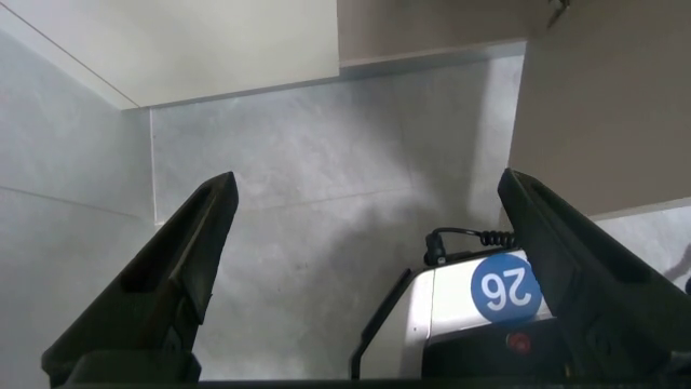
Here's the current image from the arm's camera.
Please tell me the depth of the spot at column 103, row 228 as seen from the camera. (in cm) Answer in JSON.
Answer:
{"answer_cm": 59.0}
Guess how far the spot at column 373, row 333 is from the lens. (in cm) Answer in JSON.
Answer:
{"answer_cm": 47.9}
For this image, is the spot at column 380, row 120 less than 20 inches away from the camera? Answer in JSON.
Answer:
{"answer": false}
